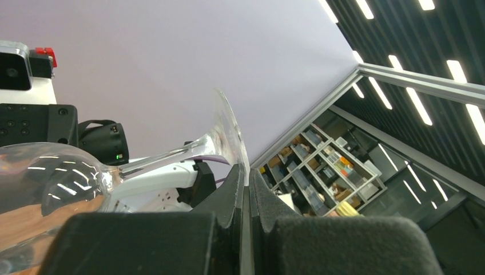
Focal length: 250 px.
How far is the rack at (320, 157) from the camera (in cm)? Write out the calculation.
Real size ≈ 116.0 cm
Edge pixels: (306, 202), (347, 151)
Apparent size = √((347 − 306)² + (202 − 151)²) = 65 px
Distance from the camera = focal length × real size ÷ apparent size = 250 × 116.0 ÷ 65 = 446.2 cm
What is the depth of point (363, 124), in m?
4.956
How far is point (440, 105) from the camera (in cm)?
272.8
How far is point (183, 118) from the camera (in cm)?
77.3
